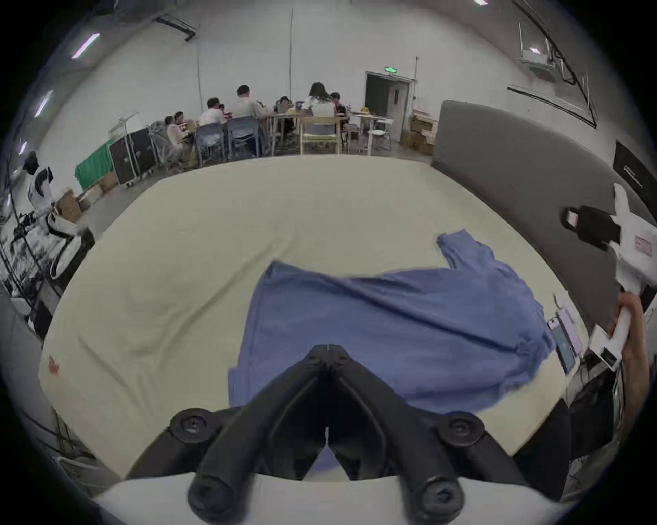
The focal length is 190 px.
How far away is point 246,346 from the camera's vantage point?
0.269 m

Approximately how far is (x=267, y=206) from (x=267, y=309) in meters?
0.388

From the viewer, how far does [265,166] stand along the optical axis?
94.8cm

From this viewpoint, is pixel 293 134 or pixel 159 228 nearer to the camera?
pixel 159 228

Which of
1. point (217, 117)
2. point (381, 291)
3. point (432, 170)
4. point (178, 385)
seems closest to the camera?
point (178, 385)

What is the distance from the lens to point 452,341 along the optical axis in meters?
0.276

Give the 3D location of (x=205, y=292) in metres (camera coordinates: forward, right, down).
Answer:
(0.338, -0.247, 0.057)

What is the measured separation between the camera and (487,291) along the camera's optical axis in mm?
348

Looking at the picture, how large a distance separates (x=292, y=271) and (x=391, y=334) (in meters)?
0.219

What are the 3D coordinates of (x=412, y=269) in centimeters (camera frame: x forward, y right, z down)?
(40.3, 18.4, 1.3)

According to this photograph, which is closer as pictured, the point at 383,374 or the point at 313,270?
the point at 383,374

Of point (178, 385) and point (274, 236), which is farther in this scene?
point (274, 236)

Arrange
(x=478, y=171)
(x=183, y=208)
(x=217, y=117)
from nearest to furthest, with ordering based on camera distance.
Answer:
(x=183, y=208) → (x=478, y=171) → (x=217, y=117)

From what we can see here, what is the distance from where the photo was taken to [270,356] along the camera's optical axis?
263 millimetres

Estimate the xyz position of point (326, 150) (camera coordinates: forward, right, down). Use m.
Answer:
(3.317, -0.050, -2.164)

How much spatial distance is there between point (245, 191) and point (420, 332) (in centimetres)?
73.4

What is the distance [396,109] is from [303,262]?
7.143 m

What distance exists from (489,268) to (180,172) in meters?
4.220

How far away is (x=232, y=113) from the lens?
6.614 ft

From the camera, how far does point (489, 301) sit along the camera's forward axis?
32.9cm

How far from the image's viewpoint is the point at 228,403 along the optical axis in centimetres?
20.3

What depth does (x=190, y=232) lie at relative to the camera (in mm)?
484

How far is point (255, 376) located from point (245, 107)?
3158mm
